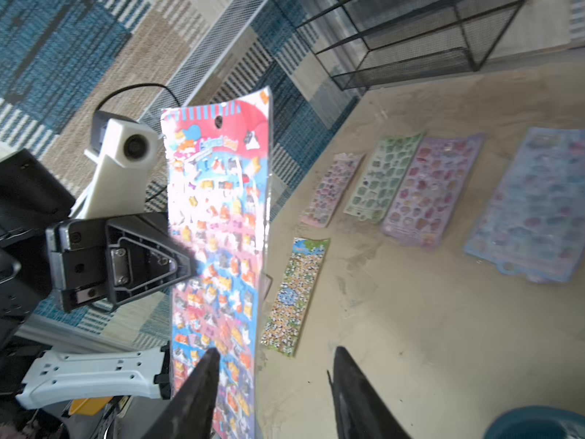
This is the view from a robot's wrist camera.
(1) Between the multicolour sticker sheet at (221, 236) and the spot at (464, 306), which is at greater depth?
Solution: spot at (464, 306)
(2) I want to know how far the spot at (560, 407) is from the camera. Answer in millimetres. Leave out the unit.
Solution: 235
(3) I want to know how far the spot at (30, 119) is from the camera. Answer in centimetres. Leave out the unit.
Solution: 46.0
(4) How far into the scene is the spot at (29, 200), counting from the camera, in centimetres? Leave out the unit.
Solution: 19.8
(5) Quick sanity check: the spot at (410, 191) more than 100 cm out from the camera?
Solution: no
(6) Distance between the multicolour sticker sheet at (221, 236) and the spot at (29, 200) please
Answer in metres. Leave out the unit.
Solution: 0.190
